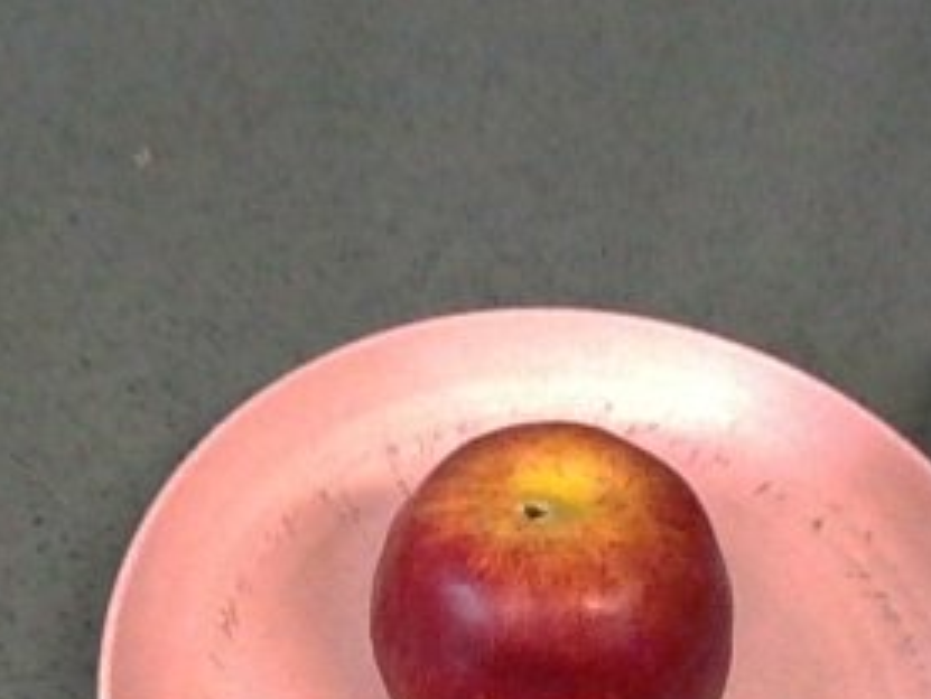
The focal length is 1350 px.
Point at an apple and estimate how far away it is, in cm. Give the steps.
Pixel: (552, 613)
Opposite edges: (371, 609), (731, 609)
Apparent span = 731 - 371 = 360 px
True span ≈ 7.6 cm
Depth = focal length × true span / apparent span = 1350 × 7.6 / 360 = 28.5 cm
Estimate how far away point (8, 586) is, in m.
0.342
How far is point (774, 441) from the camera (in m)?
0.373
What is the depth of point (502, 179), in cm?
46.6
